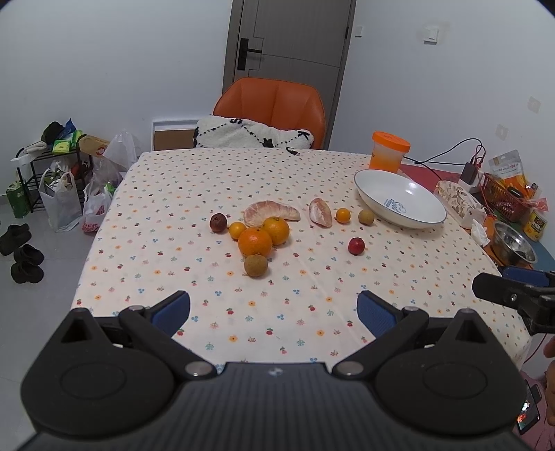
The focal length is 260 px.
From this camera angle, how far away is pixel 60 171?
47.87 inches

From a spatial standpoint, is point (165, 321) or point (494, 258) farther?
point (494, 258)

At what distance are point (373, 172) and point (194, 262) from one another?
41.8 cm

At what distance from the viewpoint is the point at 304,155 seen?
63.9 centimetres

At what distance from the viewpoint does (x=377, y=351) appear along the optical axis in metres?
0.067

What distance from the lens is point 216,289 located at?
274mm

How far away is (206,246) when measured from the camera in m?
0.326

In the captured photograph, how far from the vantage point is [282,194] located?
460 mm

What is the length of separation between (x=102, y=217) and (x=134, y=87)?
870mm

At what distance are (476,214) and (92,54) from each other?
2080 millimetres

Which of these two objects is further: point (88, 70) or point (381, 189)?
point (88, 70)

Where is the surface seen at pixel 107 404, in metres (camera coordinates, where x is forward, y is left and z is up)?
(0.039, 0.037, -0.038)

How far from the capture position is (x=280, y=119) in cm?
102.4

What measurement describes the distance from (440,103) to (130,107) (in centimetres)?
182.1

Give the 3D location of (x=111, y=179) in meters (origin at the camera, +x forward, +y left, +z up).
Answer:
(1.428, 1.071, 0.343)

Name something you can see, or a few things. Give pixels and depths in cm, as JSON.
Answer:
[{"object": "large orange", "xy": [255, 242], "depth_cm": 30.2}, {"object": "flowered tablecloth", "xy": [215, 173], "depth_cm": 49.3}, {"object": "white plate", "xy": [416, 194], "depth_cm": 50.4}, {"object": "brown longan", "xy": [256, 265], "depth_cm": 28.7}]

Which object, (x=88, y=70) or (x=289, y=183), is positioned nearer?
(x=289, y=183)

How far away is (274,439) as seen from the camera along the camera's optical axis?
37 mm
